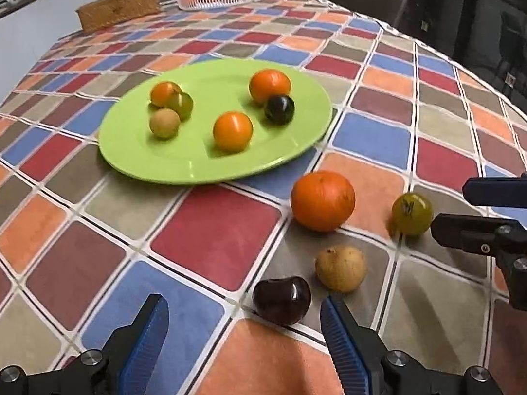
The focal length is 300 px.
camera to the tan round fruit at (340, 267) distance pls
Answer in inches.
Around 5.8 in
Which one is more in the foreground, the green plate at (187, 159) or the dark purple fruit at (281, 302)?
The dark purple fruit
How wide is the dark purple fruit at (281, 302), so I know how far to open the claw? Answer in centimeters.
Around 2.8 cm
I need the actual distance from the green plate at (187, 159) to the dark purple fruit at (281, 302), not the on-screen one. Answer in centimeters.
Around 13.7 cm
